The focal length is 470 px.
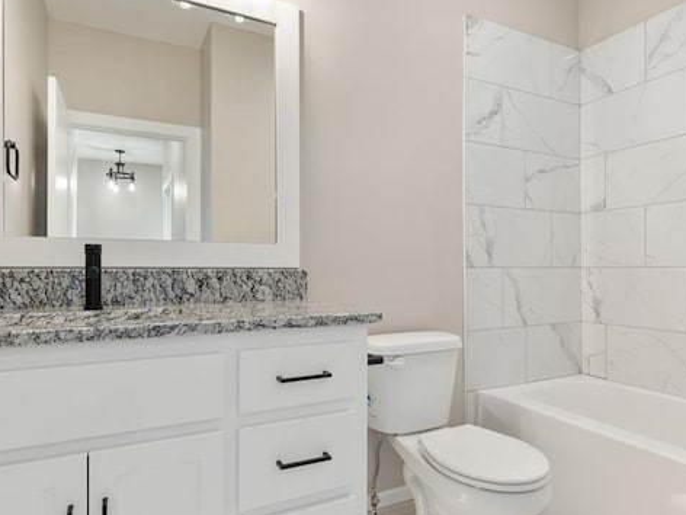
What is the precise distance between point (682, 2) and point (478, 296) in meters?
1.58

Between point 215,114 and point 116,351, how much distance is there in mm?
1006

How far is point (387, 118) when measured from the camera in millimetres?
1972

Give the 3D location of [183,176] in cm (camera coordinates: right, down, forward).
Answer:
(-54, -27, 159)

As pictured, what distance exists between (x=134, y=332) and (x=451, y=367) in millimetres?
1261

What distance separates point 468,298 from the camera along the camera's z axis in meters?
2.13

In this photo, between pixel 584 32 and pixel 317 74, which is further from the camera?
pixel 584 32

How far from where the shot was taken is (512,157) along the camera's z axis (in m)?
2.27

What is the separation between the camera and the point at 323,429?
1.11 meters

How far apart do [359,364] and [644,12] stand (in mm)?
2276

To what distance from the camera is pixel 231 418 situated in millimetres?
1014

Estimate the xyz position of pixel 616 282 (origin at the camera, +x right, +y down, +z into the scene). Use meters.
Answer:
(1.38, 0.13, 2.33)

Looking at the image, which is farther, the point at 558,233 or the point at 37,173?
the point at 558,233

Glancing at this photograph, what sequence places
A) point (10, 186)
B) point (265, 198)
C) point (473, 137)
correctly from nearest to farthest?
point (10, 186) → point (265, 198) → point (473, 137)

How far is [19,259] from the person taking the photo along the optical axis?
1349mm

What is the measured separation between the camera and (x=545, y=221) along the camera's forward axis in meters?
2.37

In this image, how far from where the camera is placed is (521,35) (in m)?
2.33

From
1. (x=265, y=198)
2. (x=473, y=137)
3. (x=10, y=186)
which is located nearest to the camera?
(x=10, y=186)

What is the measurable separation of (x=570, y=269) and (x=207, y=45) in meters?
2.02

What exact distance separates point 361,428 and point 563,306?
65.8 inches

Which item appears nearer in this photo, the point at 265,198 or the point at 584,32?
the point at 265,198

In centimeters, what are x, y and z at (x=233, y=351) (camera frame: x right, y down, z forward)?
(-24, 21, 103)

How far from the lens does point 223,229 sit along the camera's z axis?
163 cm
